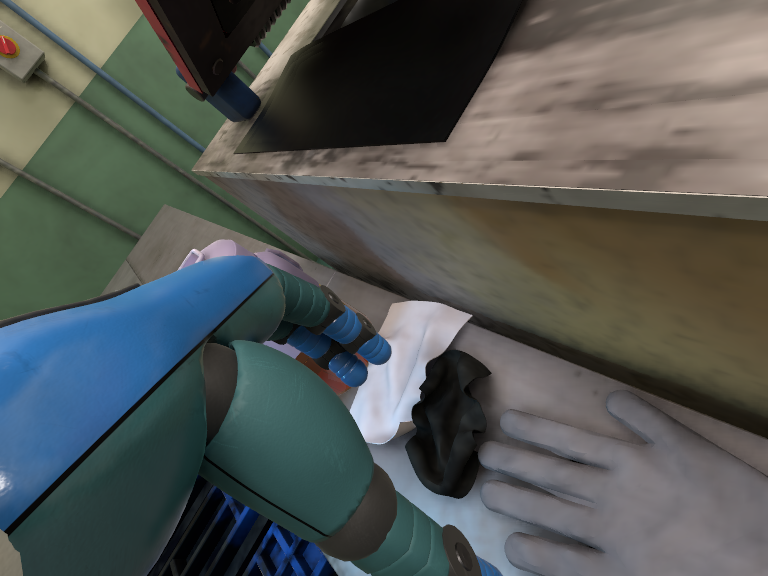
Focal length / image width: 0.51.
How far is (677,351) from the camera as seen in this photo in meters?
0.218

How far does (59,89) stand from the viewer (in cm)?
132.2

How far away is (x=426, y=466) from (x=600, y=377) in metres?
0.147

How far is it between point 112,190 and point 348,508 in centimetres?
175.4

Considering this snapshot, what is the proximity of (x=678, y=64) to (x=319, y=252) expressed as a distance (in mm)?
509

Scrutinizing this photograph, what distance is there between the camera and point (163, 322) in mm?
75

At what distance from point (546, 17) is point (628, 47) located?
0.191ft

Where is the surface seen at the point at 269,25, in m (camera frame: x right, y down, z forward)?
(-0.127, -0.292, 0.453)

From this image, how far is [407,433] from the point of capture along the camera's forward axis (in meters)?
0.369

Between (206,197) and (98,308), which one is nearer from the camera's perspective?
(98,308)

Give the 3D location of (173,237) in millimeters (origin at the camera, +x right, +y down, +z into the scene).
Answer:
(-629, -151, 1216)

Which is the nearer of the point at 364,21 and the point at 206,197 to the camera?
the point at 364,21

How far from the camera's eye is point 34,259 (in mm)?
1397

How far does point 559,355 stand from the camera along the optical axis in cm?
37.5

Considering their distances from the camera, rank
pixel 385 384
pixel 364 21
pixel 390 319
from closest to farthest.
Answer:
pixel 364 21 < pixel 385 384 < pixel 390 319

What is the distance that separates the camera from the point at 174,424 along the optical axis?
64mm

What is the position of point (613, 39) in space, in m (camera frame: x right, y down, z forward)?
(0.087, -0.095, 0.155)

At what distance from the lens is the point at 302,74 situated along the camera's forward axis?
0.384 m

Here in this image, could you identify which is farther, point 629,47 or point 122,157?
point 122,157

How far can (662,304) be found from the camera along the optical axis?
17.9 centimetres

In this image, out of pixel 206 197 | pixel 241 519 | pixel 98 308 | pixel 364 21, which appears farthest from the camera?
pixel 206 197

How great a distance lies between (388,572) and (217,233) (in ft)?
3.232

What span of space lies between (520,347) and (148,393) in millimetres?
317
